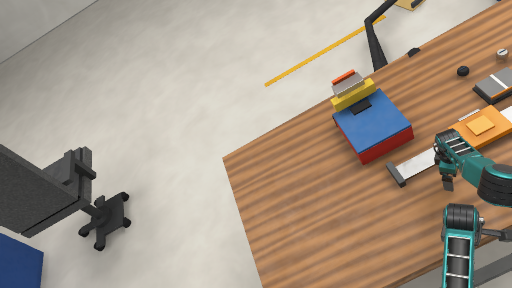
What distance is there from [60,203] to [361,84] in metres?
1.995

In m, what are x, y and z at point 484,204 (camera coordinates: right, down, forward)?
(0.737, 0.195, 1.273)

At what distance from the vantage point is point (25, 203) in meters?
2.415

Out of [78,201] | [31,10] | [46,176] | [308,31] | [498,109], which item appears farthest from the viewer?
[31,10]

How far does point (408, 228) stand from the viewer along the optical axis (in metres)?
1.332

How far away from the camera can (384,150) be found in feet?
4.963

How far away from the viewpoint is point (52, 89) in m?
4.970

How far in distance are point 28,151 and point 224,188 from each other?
2738mm

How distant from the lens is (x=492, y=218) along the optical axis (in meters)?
1.239

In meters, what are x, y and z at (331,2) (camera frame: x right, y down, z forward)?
(0.677, -1.268, 3.535)

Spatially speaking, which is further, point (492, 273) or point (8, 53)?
point (8, 53)

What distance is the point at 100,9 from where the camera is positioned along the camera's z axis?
582.6cm

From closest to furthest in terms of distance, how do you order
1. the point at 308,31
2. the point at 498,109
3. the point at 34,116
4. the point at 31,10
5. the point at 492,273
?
1. the point at 498,109
2. the point at 492,273
3. the point at 308,31
4. the point at 34,116
5. the point at 31,10

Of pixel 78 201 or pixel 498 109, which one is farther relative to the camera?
pixel 78 201

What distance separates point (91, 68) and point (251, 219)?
3.982m

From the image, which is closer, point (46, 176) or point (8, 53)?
point (46, 176)

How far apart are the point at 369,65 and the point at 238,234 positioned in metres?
1.542

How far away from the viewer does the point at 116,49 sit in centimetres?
484.2

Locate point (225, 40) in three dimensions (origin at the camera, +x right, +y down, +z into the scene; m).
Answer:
(-0.303, -1.028, 3.919)

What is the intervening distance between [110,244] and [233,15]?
100.16 inches

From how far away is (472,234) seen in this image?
0.820 meters

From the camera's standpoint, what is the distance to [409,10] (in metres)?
3.050

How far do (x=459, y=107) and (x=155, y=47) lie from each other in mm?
3633
